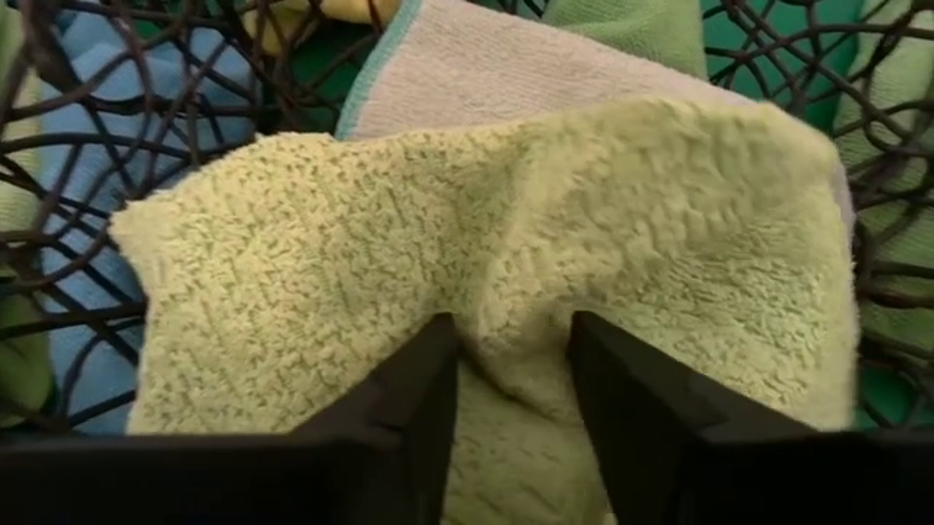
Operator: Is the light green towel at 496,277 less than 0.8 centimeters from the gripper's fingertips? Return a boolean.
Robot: False
